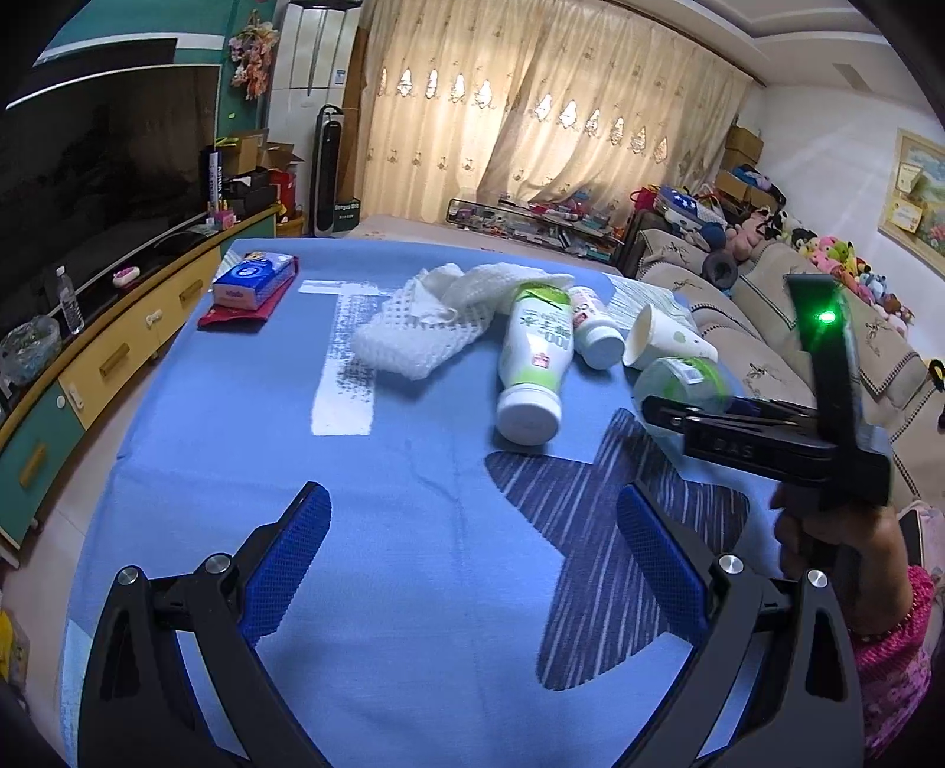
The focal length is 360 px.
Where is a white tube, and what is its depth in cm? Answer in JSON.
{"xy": [539, 339], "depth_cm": 25.0}
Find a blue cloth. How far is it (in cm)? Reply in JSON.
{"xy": [460, 620], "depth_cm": 14.7}
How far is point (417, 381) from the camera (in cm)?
26.5
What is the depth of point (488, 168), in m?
2.456
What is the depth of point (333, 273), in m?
0.363
